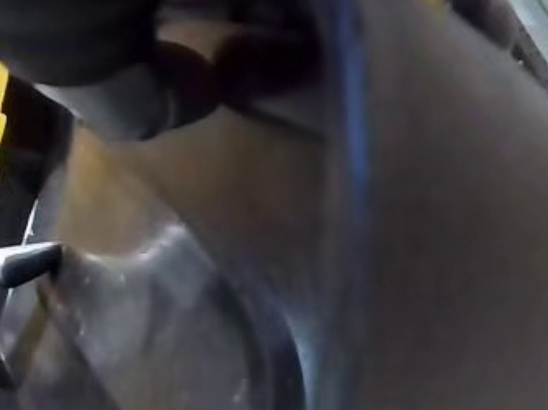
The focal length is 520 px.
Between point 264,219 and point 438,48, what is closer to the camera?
point 438,48

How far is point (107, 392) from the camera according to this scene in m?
0.171

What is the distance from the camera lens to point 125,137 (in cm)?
9.0

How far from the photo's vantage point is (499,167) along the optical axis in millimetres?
66

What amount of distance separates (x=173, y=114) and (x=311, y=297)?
0.038 m

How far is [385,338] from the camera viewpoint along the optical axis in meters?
0.059

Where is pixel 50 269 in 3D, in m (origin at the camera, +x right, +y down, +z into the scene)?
(-0.100, 0.028, 0.248)

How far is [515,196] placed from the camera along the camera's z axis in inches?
2.64

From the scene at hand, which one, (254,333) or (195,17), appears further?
(254,333)

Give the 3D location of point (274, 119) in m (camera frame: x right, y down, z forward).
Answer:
(0.000, -0.014, 0.084)

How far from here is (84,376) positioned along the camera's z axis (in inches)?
7.34

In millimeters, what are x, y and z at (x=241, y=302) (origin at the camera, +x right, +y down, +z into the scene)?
(-6, 20, 108)

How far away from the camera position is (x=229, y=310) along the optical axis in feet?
0.371

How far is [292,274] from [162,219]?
68 mm

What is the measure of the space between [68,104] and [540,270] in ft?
0.250

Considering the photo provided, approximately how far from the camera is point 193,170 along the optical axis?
12.4cm

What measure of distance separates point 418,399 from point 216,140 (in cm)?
6.5

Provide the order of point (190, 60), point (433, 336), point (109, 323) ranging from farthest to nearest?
point (109, 323) → point (190, 60) → point (433, 336)

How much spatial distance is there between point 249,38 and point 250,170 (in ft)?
0.087

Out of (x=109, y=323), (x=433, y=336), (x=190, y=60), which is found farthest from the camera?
(x=109, y=323)

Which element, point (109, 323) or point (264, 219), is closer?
point (264, 219)

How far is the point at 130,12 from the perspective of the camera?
65 mm
